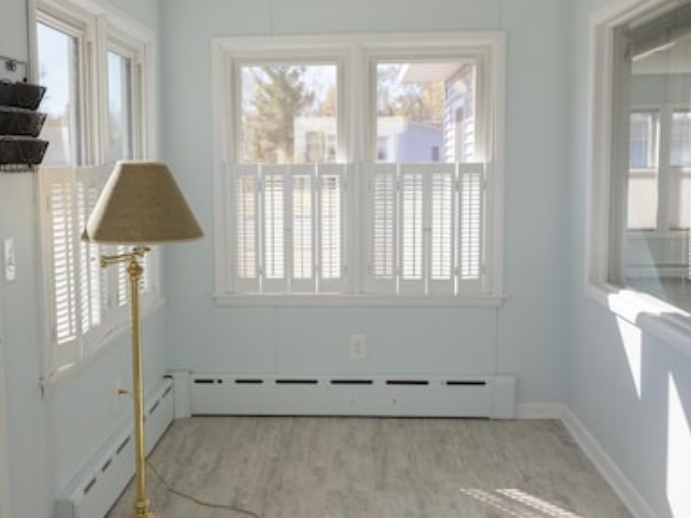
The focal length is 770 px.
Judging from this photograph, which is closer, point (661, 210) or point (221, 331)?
point (661, 210)

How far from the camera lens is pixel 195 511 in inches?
129

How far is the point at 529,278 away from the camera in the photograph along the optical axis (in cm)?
436

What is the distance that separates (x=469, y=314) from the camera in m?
4.41

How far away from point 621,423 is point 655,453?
417 millimetres

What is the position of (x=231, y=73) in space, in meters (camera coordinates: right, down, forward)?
(-0.65, -1.07, 4.40)

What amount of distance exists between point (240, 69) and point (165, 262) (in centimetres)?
120

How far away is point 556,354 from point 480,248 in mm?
748

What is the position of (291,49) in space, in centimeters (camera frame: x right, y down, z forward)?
(-31, -119, 434)

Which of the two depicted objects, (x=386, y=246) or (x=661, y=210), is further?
(x=386, y=246)

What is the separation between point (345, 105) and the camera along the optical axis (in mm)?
4378

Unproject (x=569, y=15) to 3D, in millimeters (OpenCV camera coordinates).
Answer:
(1225, -1335, 4205)

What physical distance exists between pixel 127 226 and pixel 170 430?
2.13 m

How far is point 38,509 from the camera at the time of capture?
105 inches

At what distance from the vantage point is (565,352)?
4398mm

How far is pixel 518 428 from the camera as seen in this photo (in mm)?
4285

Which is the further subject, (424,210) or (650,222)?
(424,210)

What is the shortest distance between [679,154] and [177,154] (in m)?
2.65

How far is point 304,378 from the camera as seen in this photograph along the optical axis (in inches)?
177

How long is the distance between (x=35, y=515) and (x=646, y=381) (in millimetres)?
2379

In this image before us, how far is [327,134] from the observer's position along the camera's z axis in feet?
14.5
